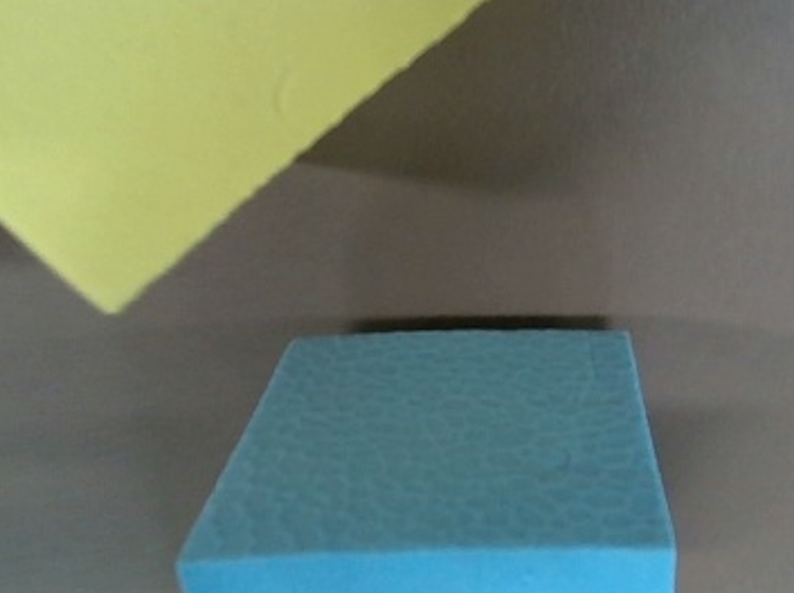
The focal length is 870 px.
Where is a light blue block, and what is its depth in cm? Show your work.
Position in the image: (430, 562)
Edges: (181, 576), (673, 576)
Span in pixels = 673 - 181 = 492 px
Real span ≈ 5.8 cm
Distance = focal length × real span / span in pixels = 870 × 5.8 / 492 = 10.3 cm
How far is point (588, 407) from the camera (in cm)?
12.8
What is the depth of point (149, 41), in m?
0.08
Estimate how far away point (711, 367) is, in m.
0.16
